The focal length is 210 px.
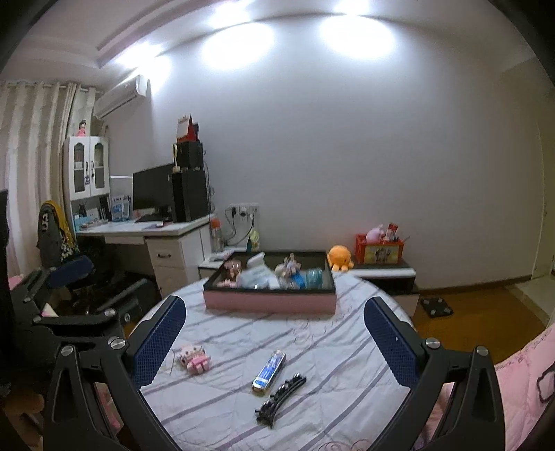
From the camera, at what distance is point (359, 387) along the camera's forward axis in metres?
0.218

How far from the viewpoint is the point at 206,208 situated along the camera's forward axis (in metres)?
1.598

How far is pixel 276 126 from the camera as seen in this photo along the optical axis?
56.17 inches

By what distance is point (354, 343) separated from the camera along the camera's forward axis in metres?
0.306

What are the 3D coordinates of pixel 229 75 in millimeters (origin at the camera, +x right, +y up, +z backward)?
(-360, 1349, -1369)

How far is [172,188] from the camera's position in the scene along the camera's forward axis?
134.4 centimetres

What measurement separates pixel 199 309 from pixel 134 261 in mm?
2243

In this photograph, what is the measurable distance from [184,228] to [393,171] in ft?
4.929

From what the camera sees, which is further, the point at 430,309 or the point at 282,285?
the point at 430,309

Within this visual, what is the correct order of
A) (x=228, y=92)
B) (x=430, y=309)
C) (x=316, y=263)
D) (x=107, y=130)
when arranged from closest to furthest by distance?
(x=316, y=263) → (x=430, y=309) → (x=228, y=92) → (x=107, y=130)

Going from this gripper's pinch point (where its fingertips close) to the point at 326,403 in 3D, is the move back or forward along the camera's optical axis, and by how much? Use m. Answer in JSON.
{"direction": "forward", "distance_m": 0.074}

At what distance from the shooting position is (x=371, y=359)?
265 millimetres

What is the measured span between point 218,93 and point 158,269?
1447 mm

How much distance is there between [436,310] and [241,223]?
1.727 metres

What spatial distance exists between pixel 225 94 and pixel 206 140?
42.1 cm

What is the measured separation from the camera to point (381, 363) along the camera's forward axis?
0.251 m

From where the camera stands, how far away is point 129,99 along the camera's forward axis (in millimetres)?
1503

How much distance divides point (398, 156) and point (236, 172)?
1.248 metres

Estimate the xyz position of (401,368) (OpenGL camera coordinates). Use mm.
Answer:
(54, -55, -66)

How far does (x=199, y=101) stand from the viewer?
1477 millimetres

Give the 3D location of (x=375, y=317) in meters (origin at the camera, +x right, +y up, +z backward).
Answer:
(0.054, -0.041, -0.097)

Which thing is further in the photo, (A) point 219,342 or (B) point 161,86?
(B) point 161,86

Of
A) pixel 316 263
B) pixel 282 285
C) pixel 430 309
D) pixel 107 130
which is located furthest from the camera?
pixel 107 130

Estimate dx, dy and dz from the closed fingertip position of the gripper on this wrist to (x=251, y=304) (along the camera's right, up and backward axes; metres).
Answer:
(-0.045, -0.099, -0.295)

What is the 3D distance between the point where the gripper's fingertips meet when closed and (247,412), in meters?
0.195

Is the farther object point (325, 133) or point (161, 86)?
point (161, 86)

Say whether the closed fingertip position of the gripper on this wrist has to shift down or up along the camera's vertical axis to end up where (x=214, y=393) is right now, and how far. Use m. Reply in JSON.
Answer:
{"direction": "down", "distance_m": 0.174}
